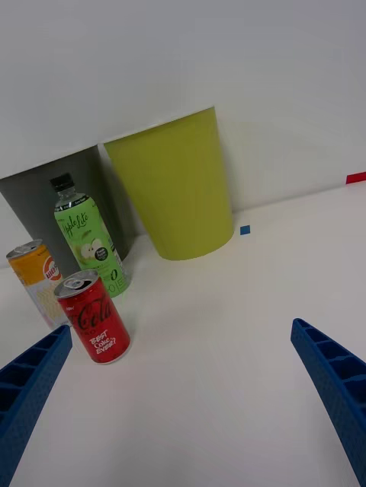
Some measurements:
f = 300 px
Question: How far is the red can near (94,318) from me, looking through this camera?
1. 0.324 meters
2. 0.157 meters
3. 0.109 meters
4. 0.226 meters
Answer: 1. 0.324 meters

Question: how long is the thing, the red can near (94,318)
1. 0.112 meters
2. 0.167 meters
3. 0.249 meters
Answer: 1. 0.112 meters

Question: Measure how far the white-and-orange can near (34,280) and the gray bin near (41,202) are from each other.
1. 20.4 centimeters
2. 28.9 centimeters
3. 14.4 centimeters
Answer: 3. 14.4 centimeters

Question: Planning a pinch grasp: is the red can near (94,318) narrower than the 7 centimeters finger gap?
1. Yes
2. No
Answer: 1. Yes

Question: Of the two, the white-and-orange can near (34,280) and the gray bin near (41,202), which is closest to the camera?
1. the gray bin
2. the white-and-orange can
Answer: 2. the white-and-orange can

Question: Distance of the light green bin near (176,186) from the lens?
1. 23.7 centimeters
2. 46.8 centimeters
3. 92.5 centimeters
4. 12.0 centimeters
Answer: 2. 46.8 centimeters

